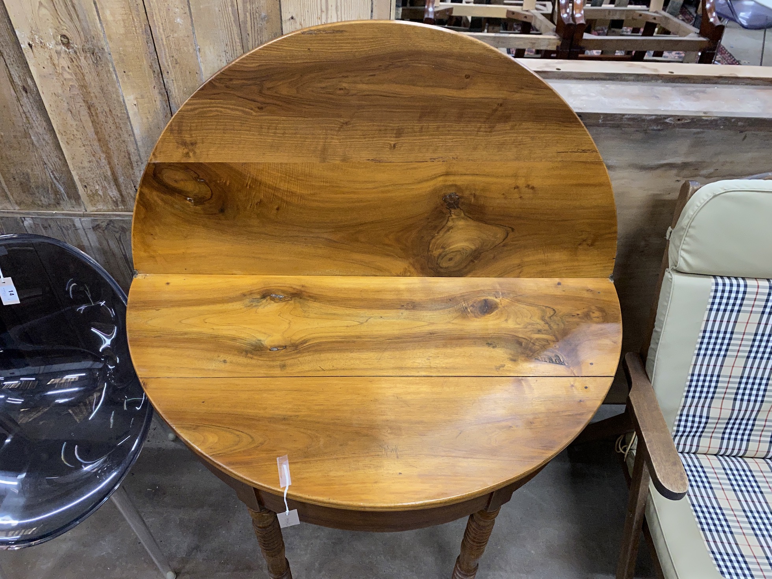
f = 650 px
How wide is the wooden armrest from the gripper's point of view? 5.9 centimetres, roughly.
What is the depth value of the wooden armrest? I'd estimate 132.0 centimetres.
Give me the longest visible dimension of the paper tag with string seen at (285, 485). My estimate is 11.4 centimetres.
